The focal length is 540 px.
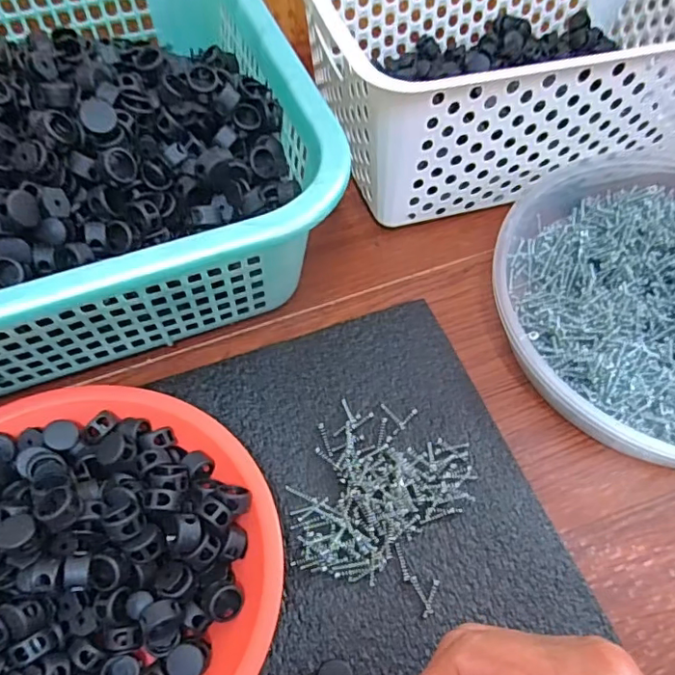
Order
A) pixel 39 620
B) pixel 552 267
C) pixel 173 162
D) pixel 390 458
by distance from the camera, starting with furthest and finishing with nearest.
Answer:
pixel 552 267, pixel 173 162, pixel 390 458, pixel 39 620

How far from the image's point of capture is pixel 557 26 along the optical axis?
0.522 metres

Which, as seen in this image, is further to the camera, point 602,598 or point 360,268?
point 360,268

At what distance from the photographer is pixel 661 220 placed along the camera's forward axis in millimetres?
355

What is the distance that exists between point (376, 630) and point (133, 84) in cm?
31.8

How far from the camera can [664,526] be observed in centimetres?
28.4

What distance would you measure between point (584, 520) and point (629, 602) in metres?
0.047

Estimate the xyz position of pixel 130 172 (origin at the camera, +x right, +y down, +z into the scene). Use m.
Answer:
(-0.106, -0.081, 0.300)

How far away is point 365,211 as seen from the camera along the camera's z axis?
41.8 cm

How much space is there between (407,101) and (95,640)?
0.315m

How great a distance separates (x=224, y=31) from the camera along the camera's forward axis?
42.5cm

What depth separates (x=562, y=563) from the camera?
0.854 feet

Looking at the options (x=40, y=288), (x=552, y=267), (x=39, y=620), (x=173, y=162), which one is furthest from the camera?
(x=552, y=267)

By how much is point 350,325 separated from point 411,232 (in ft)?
0.333

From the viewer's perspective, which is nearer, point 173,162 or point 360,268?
point 173,162

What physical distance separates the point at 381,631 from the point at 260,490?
9.1 centimetres

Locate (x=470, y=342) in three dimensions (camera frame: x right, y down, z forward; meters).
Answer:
(0.087, 0.006, 0.354)

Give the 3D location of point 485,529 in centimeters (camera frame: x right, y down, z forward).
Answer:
(7.9, 10.4, 27.1)

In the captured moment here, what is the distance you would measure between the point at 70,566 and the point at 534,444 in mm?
251

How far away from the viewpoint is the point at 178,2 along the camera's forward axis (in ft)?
1.455

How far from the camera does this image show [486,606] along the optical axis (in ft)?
0.814

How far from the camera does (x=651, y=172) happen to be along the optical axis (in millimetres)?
418

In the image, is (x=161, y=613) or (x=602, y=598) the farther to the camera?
(x=602, y=598)
